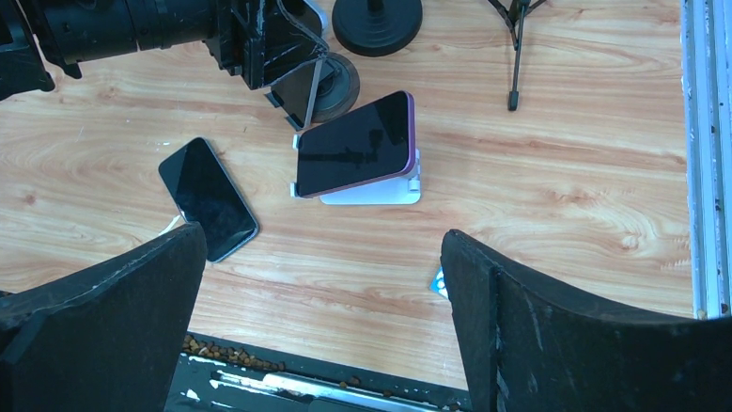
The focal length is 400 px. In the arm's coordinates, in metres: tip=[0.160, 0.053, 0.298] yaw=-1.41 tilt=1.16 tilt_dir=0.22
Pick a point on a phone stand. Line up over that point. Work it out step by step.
Phone stand: pixel (395, 191)
Spot straight below the gripper: (373, 276)
Offset right in the image ≈ 0.027 m
Offset up in the image ≈ 0.088 m
Image right, in the arm's axes = (cos(yaw), sin(yaw)) = (cos(-1.41), sin(-1.41)) = (0.160, -0.987)
Image up, in the arm's axes = (-sin(yaw), cos(yaw)) = (0.987, 0.160)
Move = offset right × image right + offset up × image up = 0.027 × (0.160, -0.987) + 0.088 × (0.987, 0.160) = (0.091, -0.013) m
Target = tip + move = (0.160, 0.053) + (0.091, -0.013) = (0.251, 0.040) m
Length of the move = √(0.091² + (-0.013)²) = 0.092 m
Lined up to begin with (within 0.02 m)? 0.092 ≥ 0.02, so no
